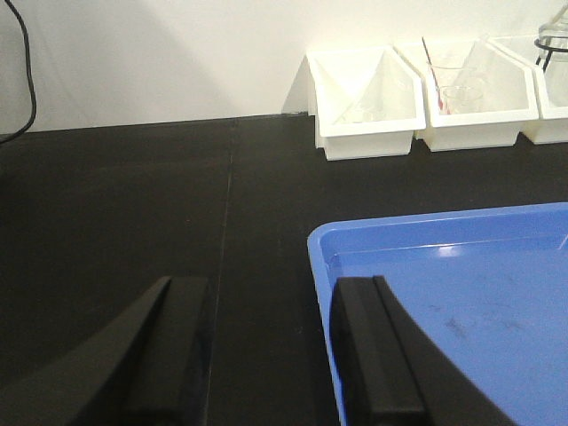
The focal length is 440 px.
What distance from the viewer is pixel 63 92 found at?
792mm

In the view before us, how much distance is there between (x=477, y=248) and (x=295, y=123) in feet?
1.355

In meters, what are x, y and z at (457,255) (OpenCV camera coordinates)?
(0.198, 0.066, 0.477)

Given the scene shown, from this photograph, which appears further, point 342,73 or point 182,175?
point 342,73

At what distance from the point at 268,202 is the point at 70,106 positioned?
45.2cm

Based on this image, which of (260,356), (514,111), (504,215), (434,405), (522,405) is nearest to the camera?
(434,405)

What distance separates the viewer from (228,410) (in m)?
0.357

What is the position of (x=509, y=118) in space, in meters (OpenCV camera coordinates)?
(0.341, -0.110, 0.639)

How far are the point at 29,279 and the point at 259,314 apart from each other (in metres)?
0.270

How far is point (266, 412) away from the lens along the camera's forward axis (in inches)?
13.91

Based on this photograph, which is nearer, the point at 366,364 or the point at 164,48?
the point at 366,364

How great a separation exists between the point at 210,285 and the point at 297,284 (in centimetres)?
9.4

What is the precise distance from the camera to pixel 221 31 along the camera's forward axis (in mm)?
758

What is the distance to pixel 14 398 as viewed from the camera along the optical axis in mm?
66

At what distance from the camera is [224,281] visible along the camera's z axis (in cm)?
47.7

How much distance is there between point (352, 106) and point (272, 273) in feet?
1.373

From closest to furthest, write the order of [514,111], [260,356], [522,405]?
1. [522,405]
2. [260,356]
3. [514,111]

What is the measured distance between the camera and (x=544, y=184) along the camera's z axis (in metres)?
0.569

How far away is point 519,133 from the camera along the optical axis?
687 millimetres

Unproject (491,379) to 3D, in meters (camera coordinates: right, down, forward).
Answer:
(0.175, 0.149, 0.357)

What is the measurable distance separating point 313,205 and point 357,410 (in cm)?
50.8

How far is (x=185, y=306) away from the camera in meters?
0.099

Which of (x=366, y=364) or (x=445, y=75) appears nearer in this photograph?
(x=366, y=364)
